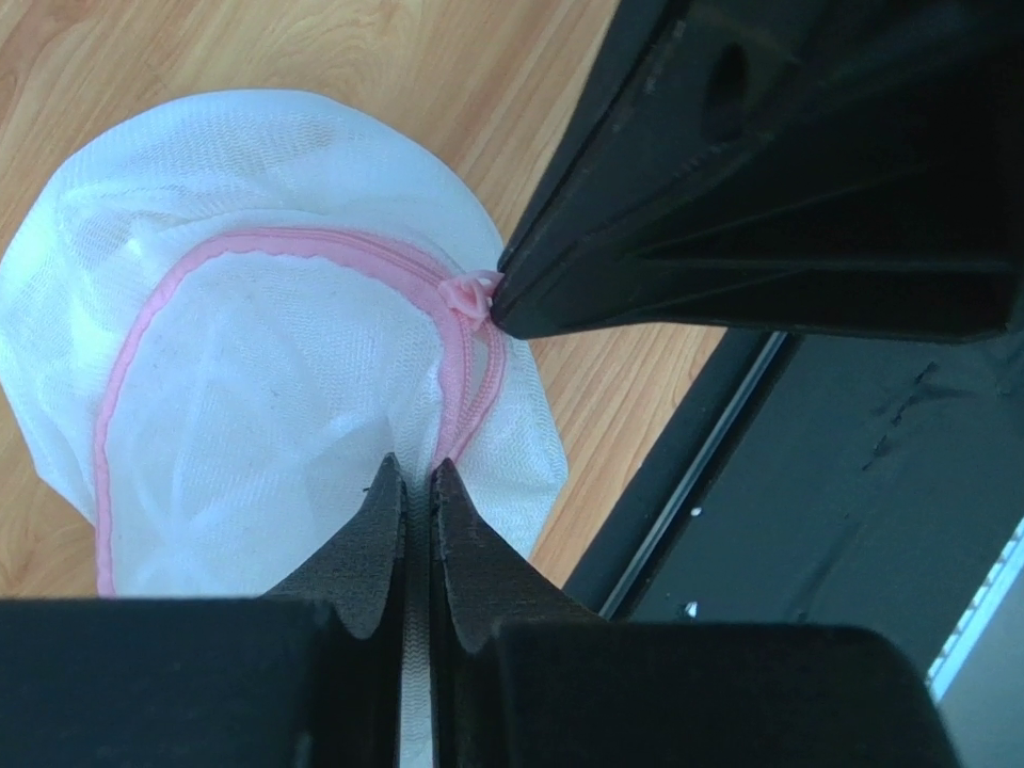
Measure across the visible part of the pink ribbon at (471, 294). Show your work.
Actual span ≈ 1.1 cm
Opposite edges: (454, 311), (497, 272)
Span in the image = √((497 − 454)² + (311 − 272)²) = 58 px
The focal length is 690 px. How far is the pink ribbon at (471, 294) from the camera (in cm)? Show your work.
Distance from the camera = focal length × actual span ÷ span in the image = 690 × 1.1 ÷ 58 = 13.1 cm
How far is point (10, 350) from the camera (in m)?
0.21
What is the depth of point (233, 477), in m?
0.17
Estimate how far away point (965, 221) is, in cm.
8.2
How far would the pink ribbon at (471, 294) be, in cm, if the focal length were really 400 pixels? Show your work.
Distance from the camera = focal length × actual span ÷ span in the image = 400 × 1.1 ÷ 58 = 7.6 cm
